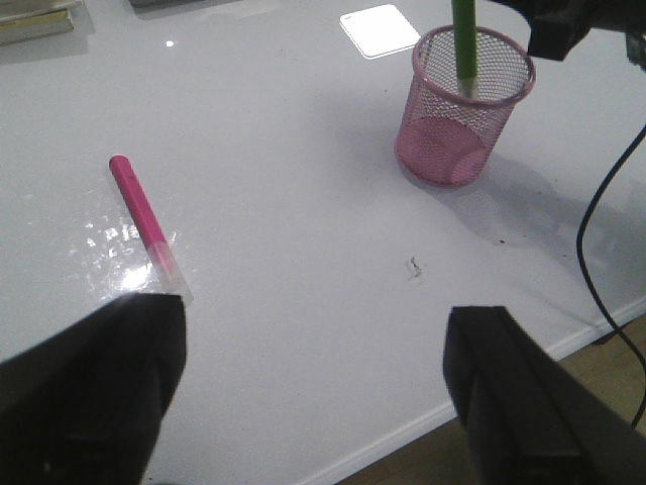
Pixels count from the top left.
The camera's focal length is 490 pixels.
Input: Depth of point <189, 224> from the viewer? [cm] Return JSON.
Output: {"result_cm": 38.9}
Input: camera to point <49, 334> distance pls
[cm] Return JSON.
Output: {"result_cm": 33.6}
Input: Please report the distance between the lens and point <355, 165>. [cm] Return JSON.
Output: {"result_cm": 43.0}
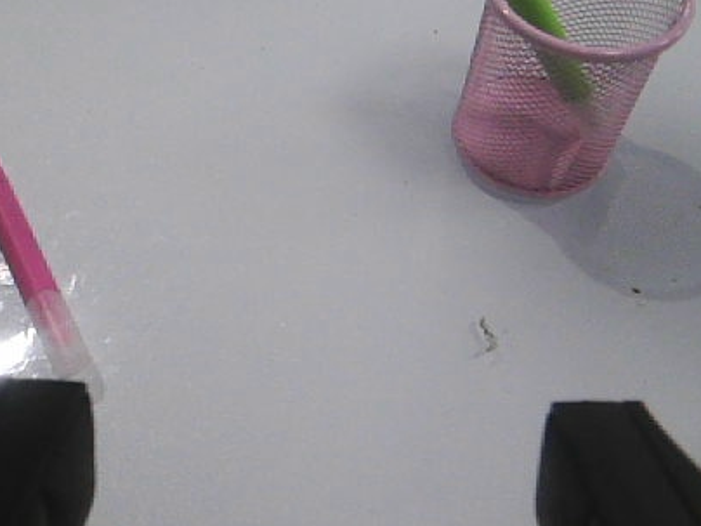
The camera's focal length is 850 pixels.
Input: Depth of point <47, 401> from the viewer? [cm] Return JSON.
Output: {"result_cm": 10.2}
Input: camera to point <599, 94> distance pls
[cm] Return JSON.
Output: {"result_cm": 36.0}
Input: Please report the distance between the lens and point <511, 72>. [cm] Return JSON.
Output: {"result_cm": 36.8}
